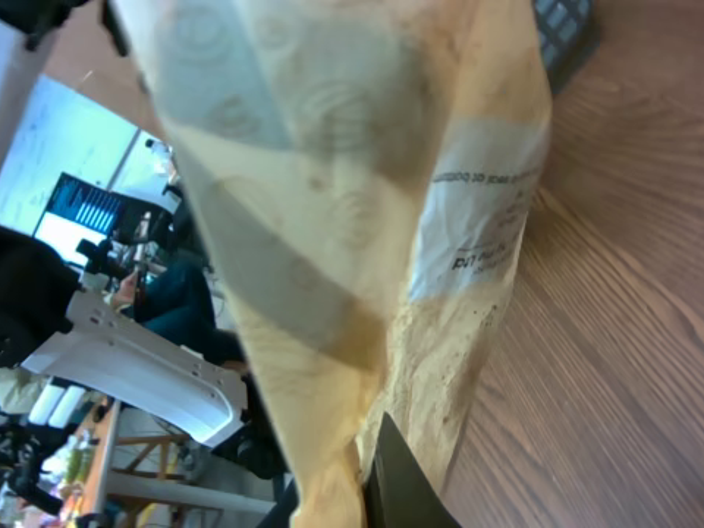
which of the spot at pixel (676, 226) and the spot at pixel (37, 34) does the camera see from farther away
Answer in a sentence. Comparing how far the spot at pixel (676, 226) and the spot at pixel (37, 34) are from the camera, the farther is the spot at pixel (676, 226).
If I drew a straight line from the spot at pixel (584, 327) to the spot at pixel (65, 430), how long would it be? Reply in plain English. Straight-line distance, the spot at pixel (584, 327) to the spot at pixel (65, 430): 74.0in.
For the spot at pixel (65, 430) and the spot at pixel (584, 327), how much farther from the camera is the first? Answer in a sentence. The camera's distance to the spot at pixel (65, 430) is greater than its distance to the spot at pixel (584, 327) by 51.9in.
